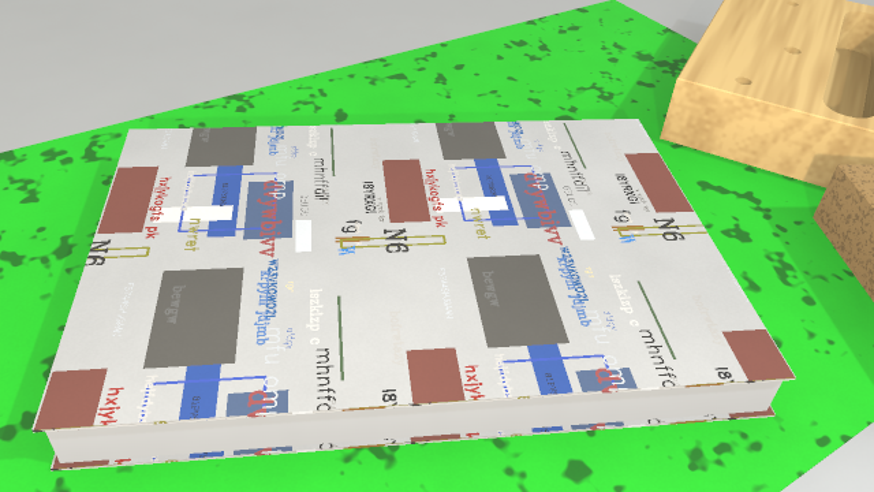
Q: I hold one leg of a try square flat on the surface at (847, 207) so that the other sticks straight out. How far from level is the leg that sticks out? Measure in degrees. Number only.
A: 0
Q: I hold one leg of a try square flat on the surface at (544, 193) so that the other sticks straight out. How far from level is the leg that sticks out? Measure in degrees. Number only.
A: 90
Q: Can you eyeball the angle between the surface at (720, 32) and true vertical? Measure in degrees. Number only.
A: 90
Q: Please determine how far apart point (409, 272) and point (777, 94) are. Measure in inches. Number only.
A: 7
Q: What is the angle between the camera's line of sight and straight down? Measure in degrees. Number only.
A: 49
